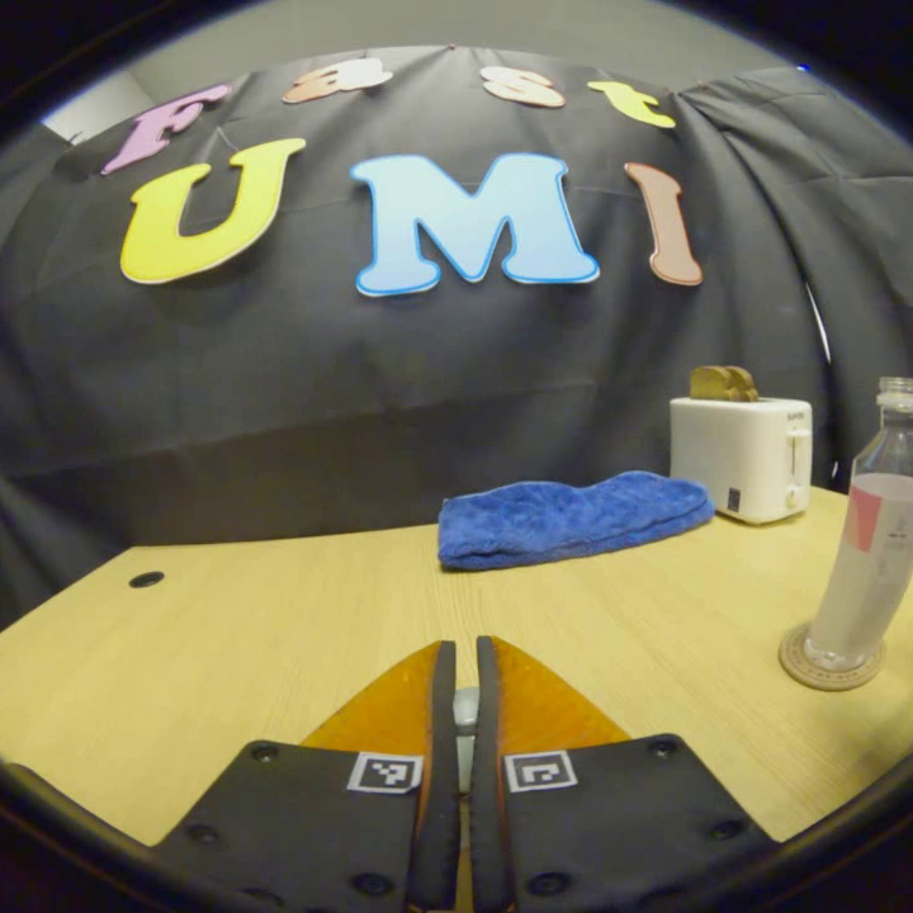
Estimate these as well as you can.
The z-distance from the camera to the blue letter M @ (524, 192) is 51.2 cm.
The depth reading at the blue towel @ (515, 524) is 49.0 cm.
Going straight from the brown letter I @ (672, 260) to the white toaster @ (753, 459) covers 44.9 cm.
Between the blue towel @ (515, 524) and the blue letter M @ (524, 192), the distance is 59.5 cm.
